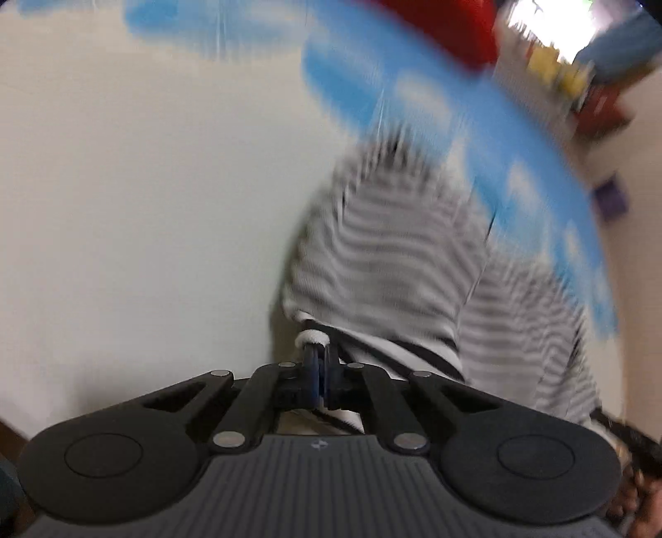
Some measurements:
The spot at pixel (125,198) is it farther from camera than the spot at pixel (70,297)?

yes

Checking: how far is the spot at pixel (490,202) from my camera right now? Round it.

0.43 metres

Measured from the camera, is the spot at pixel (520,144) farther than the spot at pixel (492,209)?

yes

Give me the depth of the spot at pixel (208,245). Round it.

0.20 metres

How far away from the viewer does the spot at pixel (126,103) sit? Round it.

0.20 metres

